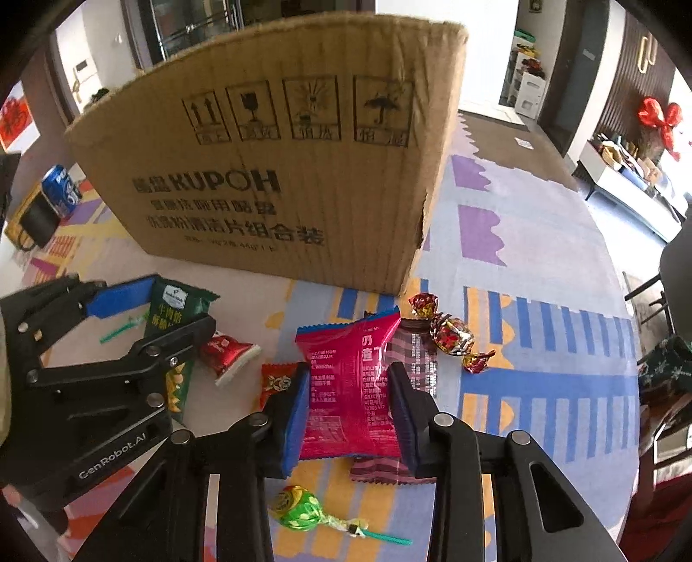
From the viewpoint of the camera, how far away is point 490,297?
16.6 cm

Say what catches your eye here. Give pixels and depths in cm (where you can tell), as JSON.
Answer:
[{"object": "brown striped wrapper", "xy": [415, 355], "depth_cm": 14.3}, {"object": "pink pack", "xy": [350, 389], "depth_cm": 10.6}, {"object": "red bow", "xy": [660, 119]}, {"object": "blue can", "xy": [61, 190]}, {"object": "green lollipop", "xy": [299, 512], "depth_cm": 8.9}, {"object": "small red packet", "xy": [277, 381], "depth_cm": 13.2}]

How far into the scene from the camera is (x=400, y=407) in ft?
0.290

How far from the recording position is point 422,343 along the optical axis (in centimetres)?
14.6

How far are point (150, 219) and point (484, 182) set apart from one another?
0.294m

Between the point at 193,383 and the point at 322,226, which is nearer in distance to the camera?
the point at 322,226

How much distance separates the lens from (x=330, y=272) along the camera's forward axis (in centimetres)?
15.5

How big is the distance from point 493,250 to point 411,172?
0.139 m

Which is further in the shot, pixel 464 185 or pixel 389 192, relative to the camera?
pixel 464 185

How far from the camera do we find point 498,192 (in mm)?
220

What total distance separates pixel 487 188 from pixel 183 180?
25.4 centimetres

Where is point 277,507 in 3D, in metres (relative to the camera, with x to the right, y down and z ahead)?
(-0.034, 0.098, 0.093)

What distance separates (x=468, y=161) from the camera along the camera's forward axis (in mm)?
246

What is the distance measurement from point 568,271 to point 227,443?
0.260 metres

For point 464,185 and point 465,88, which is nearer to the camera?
point 464,185

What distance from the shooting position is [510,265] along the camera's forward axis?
0.178 metres

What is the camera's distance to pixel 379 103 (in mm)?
61

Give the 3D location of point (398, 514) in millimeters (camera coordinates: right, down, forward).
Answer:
(26, 115, 105)
